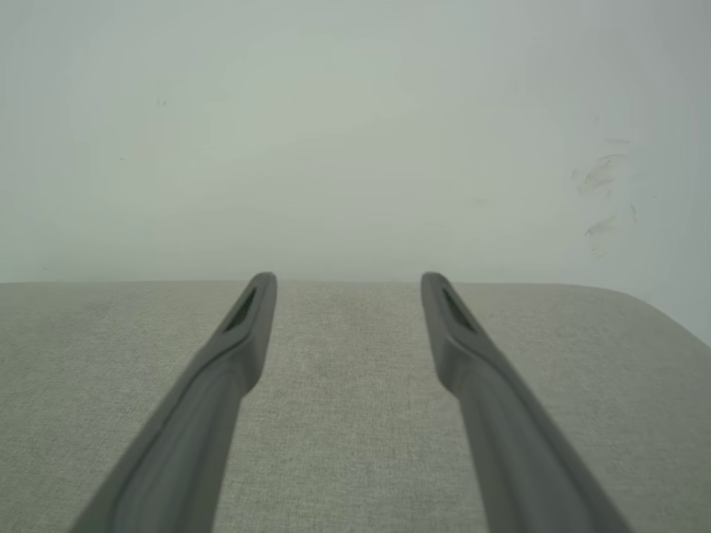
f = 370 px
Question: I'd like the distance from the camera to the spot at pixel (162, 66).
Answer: 58.0cm

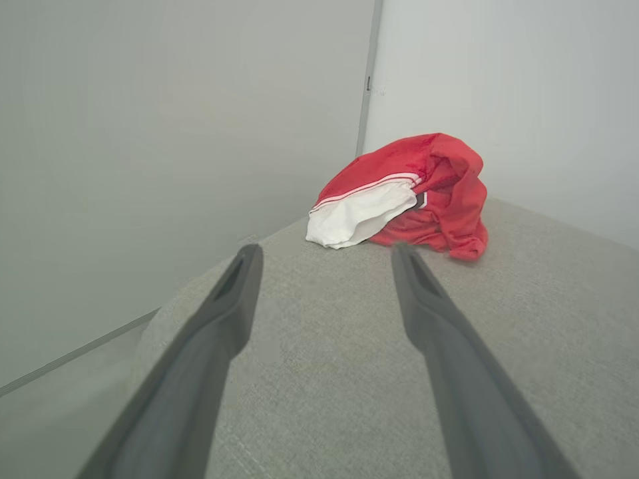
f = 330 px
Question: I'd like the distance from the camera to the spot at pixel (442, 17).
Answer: 64.6cm

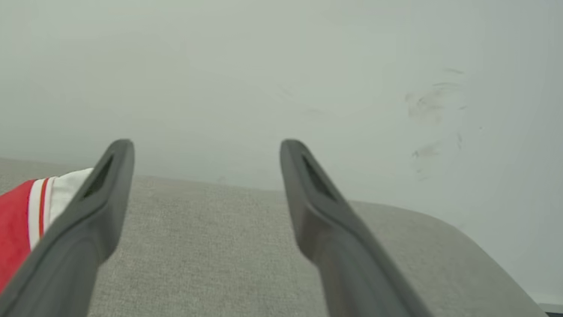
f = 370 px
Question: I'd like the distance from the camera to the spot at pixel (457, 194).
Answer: 75.9cm

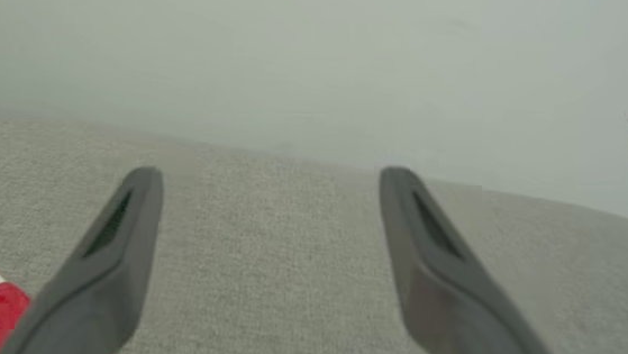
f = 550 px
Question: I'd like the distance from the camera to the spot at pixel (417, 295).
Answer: 8.5cm

